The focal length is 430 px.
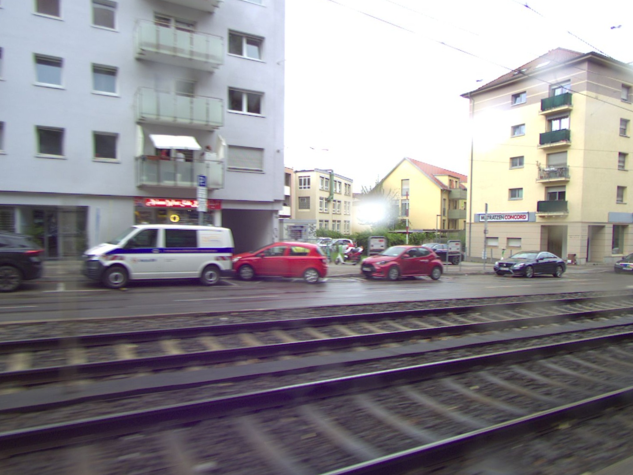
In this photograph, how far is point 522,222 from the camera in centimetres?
4013

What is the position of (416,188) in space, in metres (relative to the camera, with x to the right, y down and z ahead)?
(13.80, -6.51, 61.42)

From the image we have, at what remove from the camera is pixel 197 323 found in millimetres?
7694

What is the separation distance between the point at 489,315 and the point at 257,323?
5780 millimetres

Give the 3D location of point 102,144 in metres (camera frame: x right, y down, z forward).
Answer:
(-9.32, -3.88, 18.48)

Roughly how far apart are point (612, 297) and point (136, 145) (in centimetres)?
1851

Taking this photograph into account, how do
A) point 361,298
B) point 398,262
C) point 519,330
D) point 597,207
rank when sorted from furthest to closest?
point 597,207, point 398,262, point 361,298, point 519,330

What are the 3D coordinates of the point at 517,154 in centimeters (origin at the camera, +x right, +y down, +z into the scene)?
(1816, -720, 4080)

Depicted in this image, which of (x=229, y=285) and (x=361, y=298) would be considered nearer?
(x=361, y=298)

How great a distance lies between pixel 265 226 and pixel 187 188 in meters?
5.10

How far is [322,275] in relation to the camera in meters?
16.5

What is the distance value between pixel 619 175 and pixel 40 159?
43.6m

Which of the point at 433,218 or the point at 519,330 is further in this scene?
the point at 433,218

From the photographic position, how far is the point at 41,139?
17.3m

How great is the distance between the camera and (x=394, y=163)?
6303cm

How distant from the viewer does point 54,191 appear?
17.2 metres

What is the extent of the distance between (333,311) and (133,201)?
1330cm

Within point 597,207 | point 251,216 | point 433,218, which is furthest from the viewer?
point 433,218

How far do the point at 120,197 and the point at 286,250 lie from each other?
8195 mm

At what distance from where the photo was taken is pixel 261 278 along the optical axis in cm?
1691

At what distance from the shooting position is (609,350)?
7.18 metres

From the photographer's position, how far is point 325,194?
222 feet

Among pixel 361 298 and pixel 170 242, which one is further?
pixel 170 242
